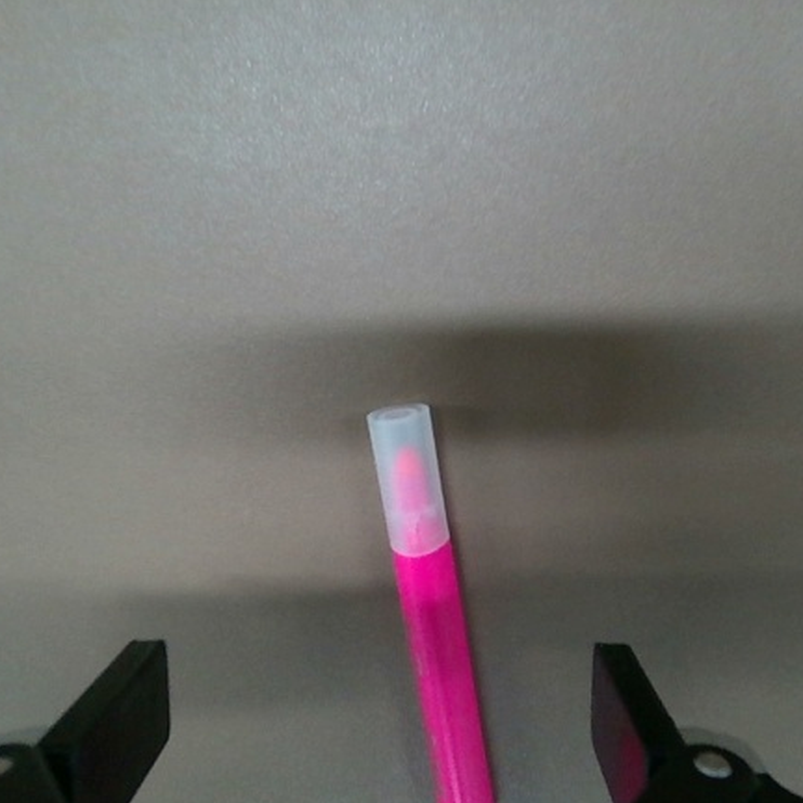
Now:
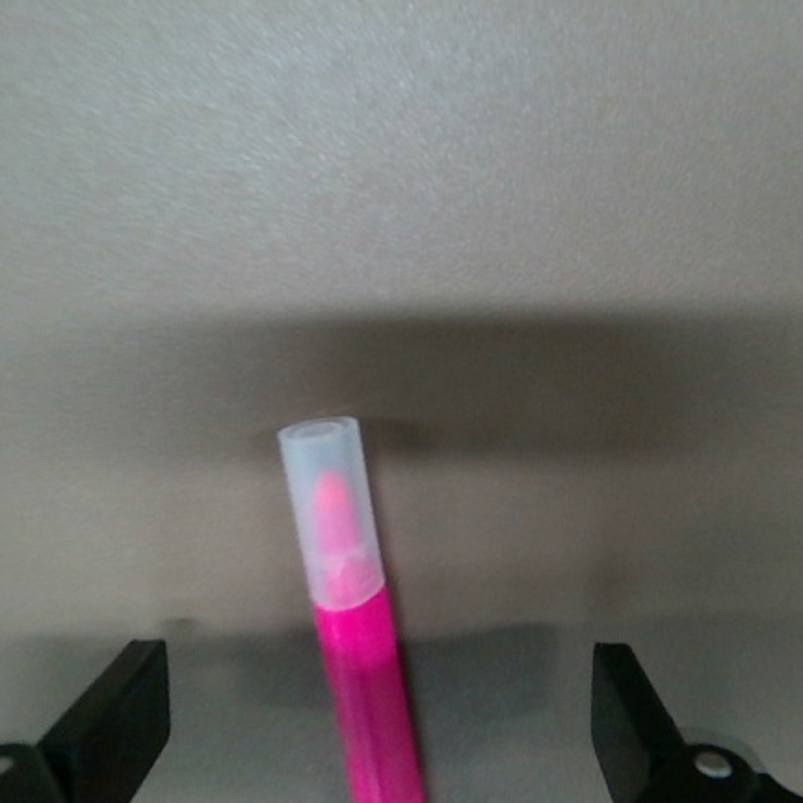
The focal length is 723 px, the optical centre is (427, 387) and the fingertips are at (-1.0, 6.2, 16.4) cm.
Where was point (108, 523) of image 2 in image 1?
[229, 488]
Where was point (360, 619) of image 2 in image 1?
[429, 564]
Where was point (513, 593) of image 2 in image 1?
[553, 547]
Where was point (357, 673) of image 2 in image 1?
[427, 607]
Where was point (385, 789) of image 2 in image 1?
[449, 702]
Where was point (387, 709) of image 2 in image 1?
[451, 638]
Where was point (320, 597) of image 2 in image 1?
[399, 546]
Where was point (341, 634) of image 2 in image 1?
[414, 575]
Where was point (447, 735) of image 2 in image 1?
[499, 663]
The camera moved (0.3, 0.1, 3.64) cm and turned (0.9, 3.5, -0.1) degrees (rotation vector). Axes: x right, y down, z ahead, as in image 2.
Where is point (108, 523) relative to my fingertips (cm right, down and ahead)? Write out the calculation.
Same point in image 1: (229, 488)
Lens distortion: small
With the camera's turn undone = (229, 488) rotated by (-0.9, -3.5, 0.1) degrees = (180, 501)
Shift in x = 180 - 108 = 72 px
Pixels from centre = 180 - 427 = -247 px
Depth = (focal length × move right - pixels from centre × move ahead) / shift = (723 × 0.3 - (-247) × 3.64) / 72 = (216.9 - (-899.08)) / 72 = 1115.98 / 72 = 15.5 cm
Right of the camera = (x - centre x) × depth / focal length = (108 - 427) × 15.5 / 723 = -6.8 cm
Down from the camera = (y - centre y) × depth / focal length = (523 - 387) × 15.5 / 723 = 2.9 cm
Offset = (right, down, depth) - fingertips = (-6.8, 2.9, 15.5) - (-1.0, 6.2, 16.4) = (-5.8, -3.3, -0.9) cm
Would the fingertips close on that exact spot? no
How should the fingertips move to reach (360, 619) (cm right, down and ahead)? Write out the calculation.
Same point in image 1: (429, 564)
Lens distortion: small
With the camera's turn undone = (429, 564) rotated by (-0.9, -3.5, 0.1) degrees = (384, 576)
Shift in y = 576 - 619 = -43 px
Pixels from centre = 576 - 387 = 189 px
Depth = (focal length × move down - pixels from centre × move ahead) / shift = (723 × 0.1 - 189 × 3.64) / (-43) = (72.3 - 687.96) / (-43) = -615.66 / (-43) = 14.3 cm
Right of the camera = (x - centre x) × depth / focal length = (360 - 427) × 14.3 / 723 = -1.3 cm
Down from the camera = (y - centre y) × depth / focal length = (619 - 387) × 14.3 / 723 = 4.6 cm
Offset = (right, down, depth) - fingertips = (-1.3, 4.6, 14.3) - (-1.0, 6.2, 16.4) = (-0.3, -1.6, -2.1) cm
Would the fingertips close on that exact spot? maybe
